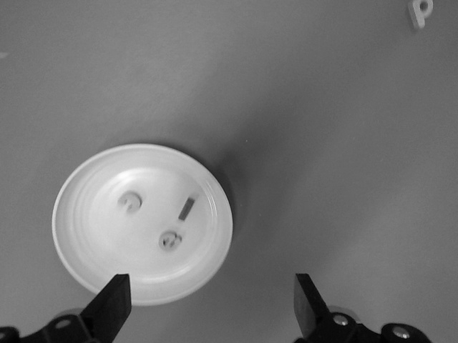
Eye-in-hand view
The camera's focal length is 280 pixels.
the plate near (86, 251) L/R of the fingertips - left
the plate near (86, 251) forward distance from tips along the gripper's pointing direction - 15.5 centimeters
